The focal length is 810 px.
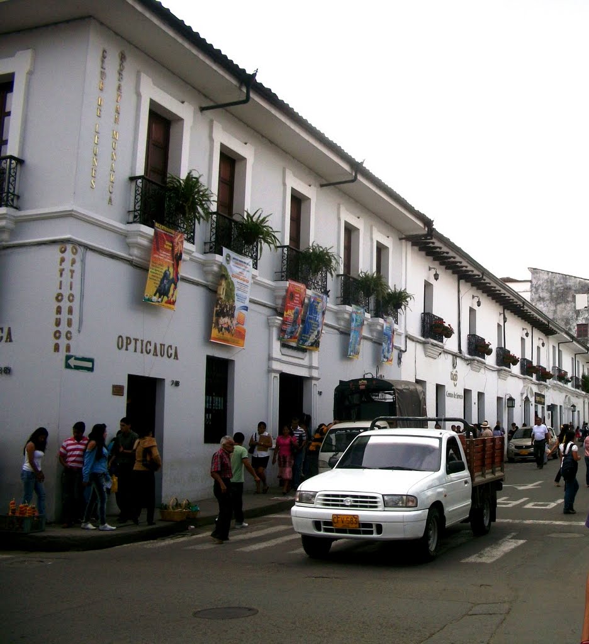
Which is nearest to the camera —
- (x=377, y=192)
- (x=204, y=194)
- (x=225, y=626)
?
(x=225, y=626)

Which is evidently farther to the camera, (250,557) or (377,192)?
(377,192)

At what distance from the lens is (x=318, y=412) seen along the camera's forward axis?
2291 cm

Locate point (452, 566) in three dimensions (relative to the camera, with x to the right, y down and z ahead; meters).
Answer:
(2.05, 3.17, 10.50)

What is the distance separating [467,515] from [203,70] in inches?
410

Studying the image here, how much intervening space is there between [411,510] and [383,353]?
16.4m

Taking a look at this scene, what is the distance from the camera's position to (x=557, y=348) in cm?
5794

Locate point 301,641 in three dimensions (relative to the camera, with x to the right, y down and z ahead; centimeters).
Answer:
(6, 262, 664)

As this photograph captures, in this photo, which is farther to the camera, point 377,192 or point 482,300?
point 482,300

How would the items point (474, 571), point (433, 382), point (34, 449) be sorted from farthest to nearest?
1. point (433, 382)
2. point (34, 449)
3. point (474, 571)

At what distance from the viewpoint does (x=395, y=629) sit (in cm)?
707

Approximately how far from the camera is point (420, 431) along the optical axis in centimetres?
1256

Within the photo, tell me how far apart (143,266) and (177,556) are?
20.9 feet

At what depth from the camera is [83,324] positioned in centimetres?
1444

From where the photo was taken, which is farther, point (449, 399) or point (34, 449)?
point (449, 399)

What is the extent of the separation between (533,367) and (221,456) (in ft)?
122

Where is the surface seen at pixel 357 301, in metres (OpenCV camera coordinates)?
(1.93, -0.62, 24.78)

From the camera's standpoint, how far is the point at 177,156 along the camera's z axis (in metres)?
17.3

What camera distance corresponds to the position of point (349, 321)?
24.1 meters

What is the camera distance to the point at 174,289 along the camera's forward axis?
54.0ft

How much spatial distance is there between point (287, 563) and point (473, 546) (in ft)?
10.3

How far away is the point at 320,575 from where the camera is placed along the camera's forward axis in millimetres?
9875

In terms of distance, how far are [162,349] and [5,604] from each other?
8.64 meters
